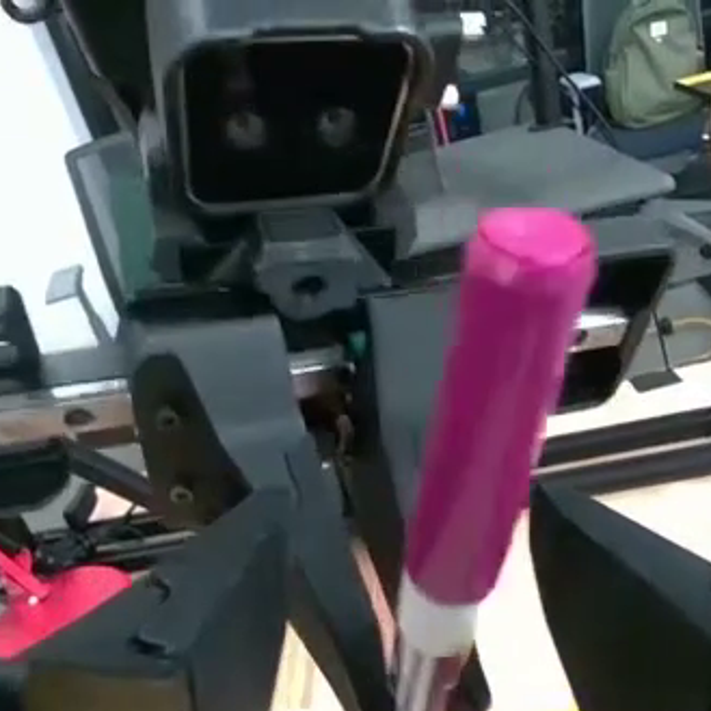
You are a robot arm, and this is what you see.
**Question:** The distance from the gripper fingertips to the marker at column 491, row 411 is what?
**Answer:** 4.3 cm

